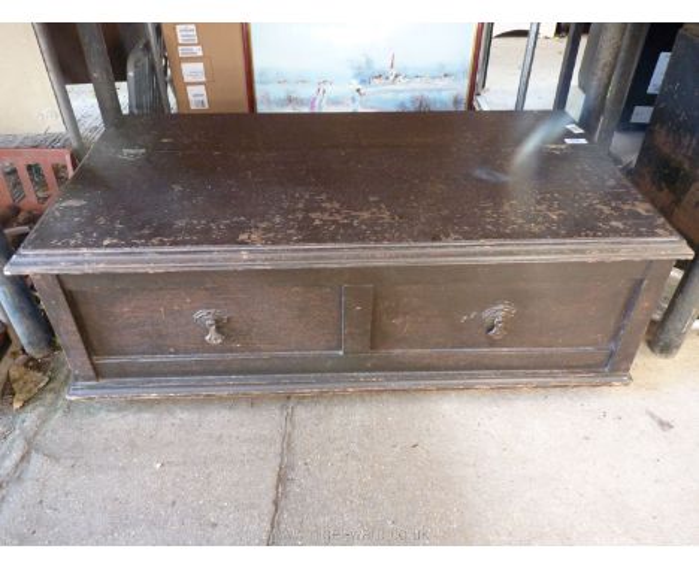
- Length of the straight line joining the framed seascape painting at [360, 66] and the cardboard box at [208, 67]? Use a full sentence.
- The actual distance between the framed seascape painting at [360, 66] and the cardboard box at [208, 67] is close to 0.35 m.
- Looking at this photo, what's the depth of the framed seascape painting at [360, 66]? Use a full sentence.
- In camera coordinates, the framed seascape painting at [360, 66] has a depth of 1.79 m.
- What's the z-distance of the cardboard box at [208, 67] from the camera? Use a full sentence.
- The picture puts the cardboard box at [208, 67] at a depth of 1.78 m.
